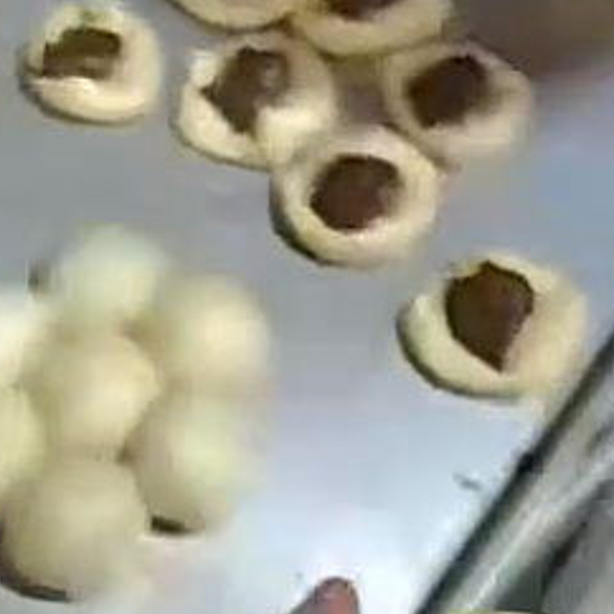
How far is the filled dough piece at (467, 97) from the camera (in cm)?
60.5
